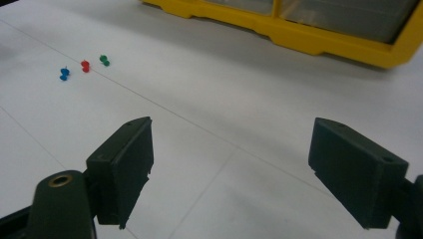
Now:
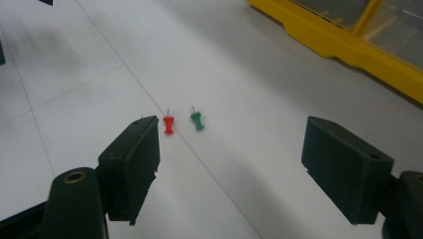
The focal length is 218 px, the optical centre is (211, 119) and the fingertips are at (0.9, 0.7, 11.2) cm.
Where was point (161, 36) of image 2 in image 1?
[77, 28]
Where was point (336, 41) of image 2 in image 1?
[186, 4]
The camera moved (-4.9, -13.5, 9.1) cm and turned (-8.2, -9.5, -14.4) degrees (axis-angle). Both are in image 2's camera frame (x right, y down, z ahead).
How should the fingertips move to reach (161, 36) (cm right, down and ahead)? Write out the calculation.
Match in image 1: (77, 28)
Lens distortion: small
Corrected for the turn = (77, 28) rotated by (8.2, 9.5, 14.4) degrees = (144, -29)
Parallax in y = -29 - 36 = -65 px
Pixels from centre = -29 - 119 = -148 px
Depth = (focal length × move down - pixels from centre × move ahead) / parallax = (218 × (-13.5) - (-148) × 9.1) / (-65) = (-2943 - (-1346.8)) / (-65) = -1596.2 / (-65) = 24.6 cm
Right of the camera = (x - centre x) × depth / focal length = (161 - 211) × 24.6 / 218 = -5.6 cm
Down from the camera = (y - centre y) × depth / focal length = (36 - 119) × 24.6 / 218 = -9.4 cm
From the fingertips = (right, down, depth) - fingertips = (-5.6, -9.4, 24.6) - (0.9, 0.7, 11.2) = (-6.5, -10.1, 13.4) cm
Is that point where the fingertips would close? no
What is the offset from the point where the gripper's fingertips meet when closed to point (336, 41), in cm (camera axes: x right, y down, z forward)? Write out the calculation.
Match in image 1: (186, 4)
Lens distortion: small
Corrected for the turn = (186, 4) rotated by (8.2, 9.5, 14.4) degrees = (258, -38)
Parallax in y = -38 - 41 = -79 px
Pixels from centre = -38 - 119 = -157 px
Depth = (focal length × move down - pixels from centre × move ahead) / parallax = (218 × (-13.5) - (-157) × 9.1) / (-79) = (-2943 - (-1428.7)) / (-79) = -1514.3 / (-79) = 19.2 cm
Right of the camera ≈ 11.2 cm
Down from the camera ≈ -6.9 cm
From the fingertips = (right, down, depth) - fingertips = (11.2, -6.9, 19.2) - (0.9, 0.7, 11.2) = (10.3, -7.6, 8.0) cm
Is that point where the fingertips would close? no
